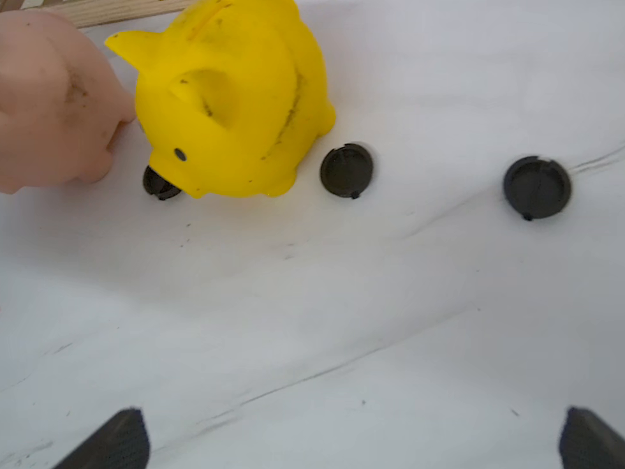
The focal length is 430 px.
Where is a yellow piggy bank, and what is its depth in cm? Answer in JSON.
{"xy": [234, 110], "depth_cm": 20.7}
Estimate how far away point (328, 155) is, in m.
0.283
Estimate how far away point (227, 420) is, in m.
0.237
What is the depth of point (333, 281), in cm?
25.5
